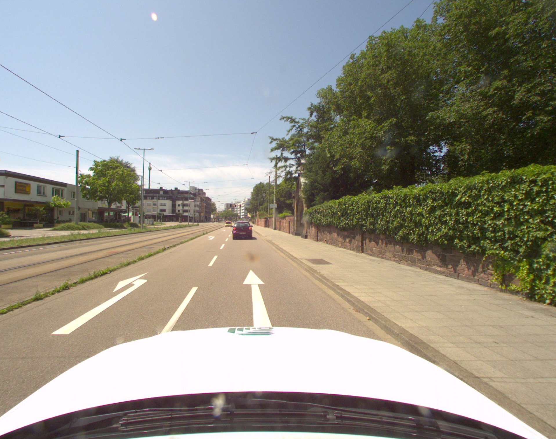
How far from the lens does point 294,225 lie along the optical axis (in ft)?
87.5

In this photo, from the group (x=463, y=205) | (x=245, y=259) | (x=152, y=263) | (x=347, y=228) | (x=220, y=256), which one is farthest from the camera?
(x=347, y=228)

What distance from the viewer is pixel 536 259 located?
5.34 m

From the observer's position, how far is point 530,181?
17.7 ft

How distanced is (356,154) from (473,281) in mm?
10617

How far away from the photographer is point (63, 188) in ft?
137

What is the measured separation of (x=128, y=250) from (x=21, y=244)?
551 centimetres

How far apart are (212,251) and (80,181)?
3931cm

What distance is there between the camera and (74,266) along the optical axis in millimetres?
8522

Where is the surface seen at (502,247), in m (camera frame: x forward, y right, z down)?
(5.89, 4.21, 0.52)

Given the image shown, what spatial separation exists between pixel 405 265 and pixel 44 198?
47300 millimetres

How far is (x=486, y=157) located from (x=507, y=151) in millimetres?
1082

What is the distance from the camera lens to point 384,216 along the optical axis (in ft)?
33.1

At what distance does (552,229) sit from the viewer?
5.14 m

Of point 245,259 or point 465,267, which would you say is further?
point 245,259

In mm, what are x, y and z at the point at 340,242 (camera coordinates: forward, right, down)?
(15093, 3155, 1189)

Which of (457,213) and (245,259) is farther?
(245,259)

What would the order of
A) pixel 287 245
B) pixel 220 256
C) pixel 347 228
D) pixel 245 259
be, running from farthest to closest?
pixel 287 245 → pixel 347 228 → pixel 220 256 → pixel 245 259

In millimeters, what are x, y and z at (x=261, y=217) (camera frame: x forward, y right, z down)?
(65066, -4131, -513)

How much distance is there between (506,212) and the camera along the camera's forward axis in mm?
5678

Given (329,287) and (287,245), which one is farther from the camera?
(287,245)

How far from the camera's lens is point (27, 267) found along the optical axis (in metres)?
8.05

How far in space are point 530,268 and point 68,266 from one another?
1145 centimetres
